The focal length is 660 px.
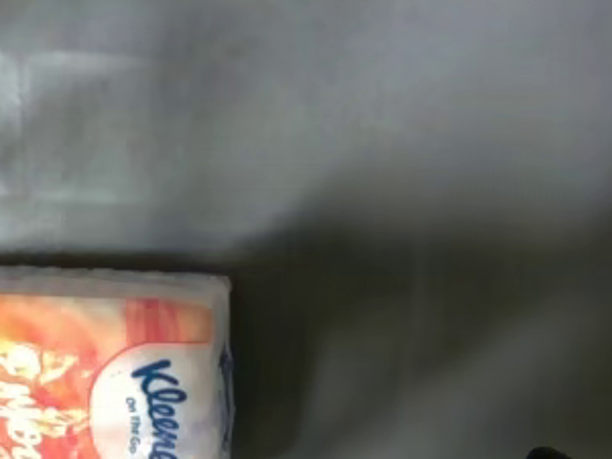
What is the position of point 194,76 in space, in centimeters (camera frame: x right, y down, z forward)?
(-2.4, -3.3, 14.0)

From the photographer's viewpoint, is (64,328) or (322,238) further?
(322,238)

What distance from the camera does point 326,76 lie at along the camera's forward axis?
0.141 m

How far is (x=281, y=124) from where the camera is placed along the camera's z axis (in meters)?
0.143

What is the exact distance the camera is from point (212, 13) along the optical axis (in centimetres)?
13.7

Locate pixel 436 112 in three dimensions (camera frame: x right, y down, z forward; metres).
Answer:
(0.026, -0.024, 0.143)

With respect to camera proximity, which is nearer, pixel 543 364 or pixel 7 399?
pixel 7 399

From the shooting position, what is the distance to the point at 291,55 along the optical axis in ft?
0.458

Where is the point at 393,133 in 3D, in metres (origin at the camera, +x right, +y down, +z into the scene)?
(0.017, -0.020, 0.144)

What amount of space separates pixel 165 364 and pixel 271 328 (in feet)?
0.112

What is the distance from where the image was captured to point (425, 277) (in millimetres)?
152

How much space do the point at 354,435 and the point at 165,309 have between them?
0.063m

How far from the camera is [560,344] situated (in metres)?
0.156

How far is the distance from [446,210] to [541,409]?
0.053 m

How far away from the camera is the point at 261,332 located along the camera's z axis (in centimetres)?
15.5

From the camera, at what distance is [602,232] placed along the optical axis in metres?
0.150

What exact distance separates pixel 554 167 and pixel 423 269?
0.033m

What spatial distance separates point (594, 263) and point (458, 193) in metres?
0.033

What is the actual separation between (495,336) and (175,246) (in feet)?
0.244

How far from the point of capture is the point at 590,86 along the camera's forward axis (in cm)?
14.2

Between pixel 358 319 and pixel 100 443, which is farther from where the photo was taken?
pixel 358 319
